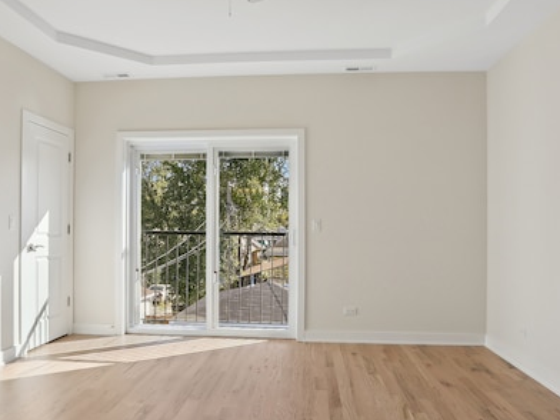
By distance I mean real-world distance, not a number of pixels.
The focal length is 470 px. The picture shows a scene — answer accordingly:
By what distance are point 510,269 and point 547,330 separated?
0.78m

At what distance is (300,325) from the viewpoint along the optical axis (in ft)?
15.9

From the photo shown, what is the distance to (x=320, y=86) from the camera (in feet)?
16.3

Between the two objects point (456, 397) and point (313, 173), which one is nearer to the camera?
point (456, 397)

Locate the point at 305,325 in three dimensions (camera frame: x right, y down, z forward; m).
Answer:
(0.25, 1.19, 4.86)

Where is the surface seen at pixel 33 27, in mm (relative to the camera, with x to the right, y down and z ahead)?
(-1959, -1442, 3737)

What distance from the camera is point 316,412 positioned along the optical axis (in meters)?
2.95

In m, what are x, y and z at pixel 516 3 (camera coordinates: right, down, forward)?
(1.65, -1.44, 3.46)

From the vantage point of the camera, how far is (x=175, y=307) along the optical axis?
17.1ft

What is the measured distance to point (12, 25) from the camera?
369cm

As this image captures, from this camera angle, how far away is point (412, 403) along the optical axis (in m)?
3.12

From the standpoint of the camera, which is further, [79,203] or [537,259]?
[79,203]

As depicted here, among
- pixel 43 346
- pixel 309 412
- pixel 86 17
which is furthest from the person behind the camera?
pixel 43 346

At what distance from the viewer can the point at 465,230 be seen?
485cm

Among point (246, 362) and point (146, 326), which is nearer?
point (246, 362)

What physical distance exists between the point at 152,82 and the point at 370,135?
7.82 feet

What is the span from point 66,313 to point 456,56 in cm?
464

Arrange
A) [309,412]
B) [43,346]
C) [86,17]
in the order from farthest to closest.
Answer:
[43,346] > [86,17] > [309,412]

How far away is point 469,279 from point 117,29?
4.03m

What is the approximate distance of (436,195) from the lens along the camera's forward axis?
4870 mm

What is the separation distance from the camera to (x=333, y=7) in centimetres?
368

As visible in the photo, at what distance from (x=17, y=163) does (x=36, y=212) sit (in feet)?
1.66

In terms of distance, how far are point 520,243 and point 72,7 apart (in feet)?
13.4
